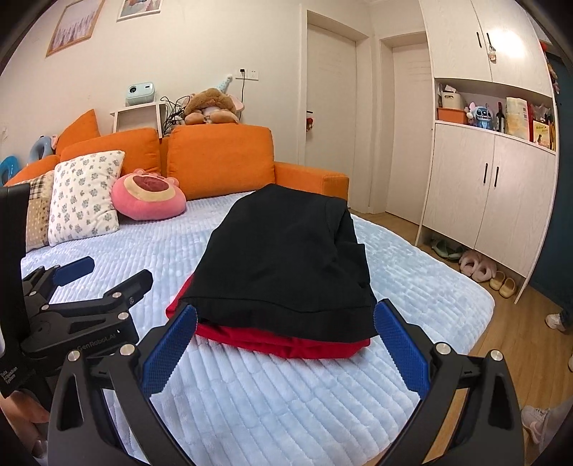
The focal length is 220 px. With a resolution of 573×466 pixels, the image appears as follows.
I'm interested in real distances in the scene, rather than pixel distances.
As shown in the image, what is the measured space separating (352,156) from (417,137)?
733 millimetres

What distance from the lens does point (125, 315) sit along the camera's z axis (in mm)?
94

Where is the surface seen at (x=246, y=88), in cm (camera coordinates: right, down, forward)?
(-26.9, -102.8, 124.6)

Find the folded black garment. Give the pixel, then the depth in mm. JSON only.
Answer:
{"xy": [287, 258], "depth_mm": 286}

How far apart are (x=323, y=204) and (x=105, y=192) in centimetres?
87.6

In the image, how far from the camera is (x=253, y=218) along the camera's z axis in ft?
1.192

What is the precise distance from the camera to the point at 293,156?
1636mm

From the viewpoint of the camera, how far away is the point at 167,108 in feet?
3.416

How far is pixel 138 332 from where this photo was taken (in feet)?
0.870

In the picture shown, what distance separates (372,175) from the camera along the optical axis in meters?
2.034

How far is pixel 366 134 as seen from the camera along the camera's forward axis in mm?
1939

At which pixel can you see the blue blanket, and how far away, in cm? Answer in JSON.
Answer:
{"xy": [287, 402], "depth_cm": 19.4}

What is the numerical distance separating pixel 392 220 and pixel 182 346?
2325 millimetres

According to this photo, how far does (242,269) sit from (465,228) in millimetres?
1529

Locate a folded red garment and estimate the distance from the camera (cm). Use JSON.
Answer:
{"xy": [287, 346], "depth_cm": 25.5}

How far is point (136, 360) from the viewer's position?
0.195 ft

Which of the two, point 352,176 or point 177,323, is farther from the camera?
point 352,176

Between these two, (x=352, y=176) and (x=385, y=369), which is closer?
(x=385, y=369)

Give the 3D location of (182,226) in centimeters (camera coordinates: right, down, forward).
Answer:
(-36.1, -4.2, 71.4)

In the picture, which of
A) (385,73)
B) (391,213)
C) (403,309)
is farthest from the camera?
(391,213)
